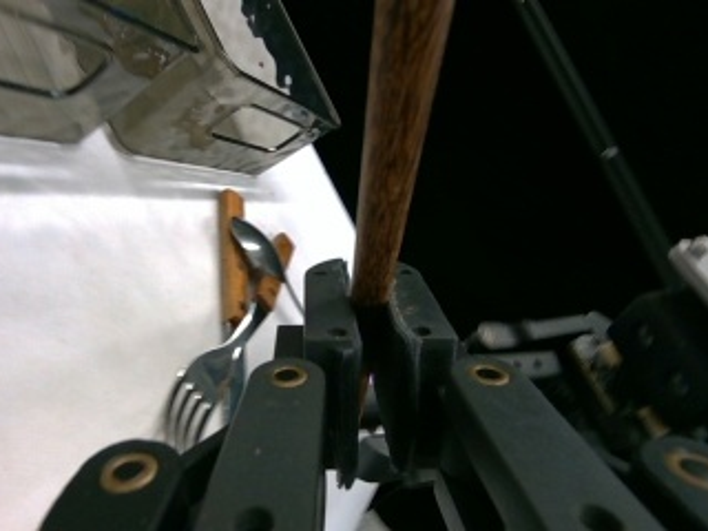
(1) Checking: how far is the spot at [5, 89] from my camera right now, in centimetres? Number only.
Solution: 15.2
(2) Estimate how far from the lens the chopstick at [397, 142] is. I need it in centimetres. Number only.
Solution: 6.6
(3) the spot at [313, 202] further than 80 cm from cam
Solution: No.
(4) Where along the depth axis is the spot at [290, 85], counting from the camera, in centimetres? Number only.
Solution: 36.3
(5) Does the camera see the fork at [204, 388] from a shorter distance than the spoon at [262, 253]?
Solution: Yes.
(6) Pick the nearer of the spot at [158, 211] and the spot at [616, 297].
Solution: spot at [158, 211]
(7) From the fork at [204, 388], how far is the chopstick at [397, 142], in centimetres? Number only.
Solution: 18.1
